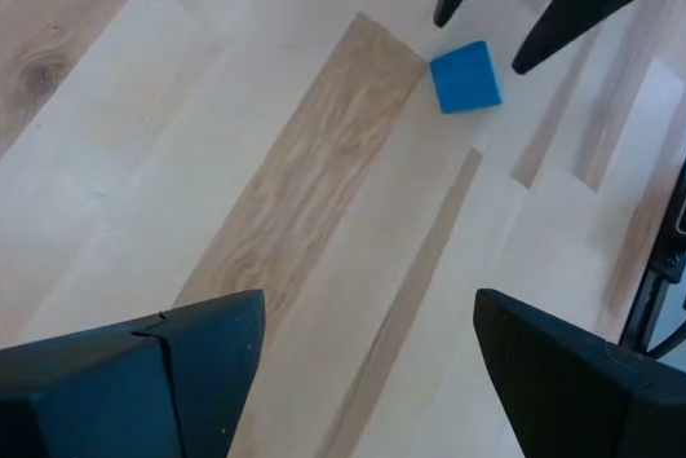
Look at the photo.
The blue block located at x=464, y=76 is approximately 1.2 inches in width.
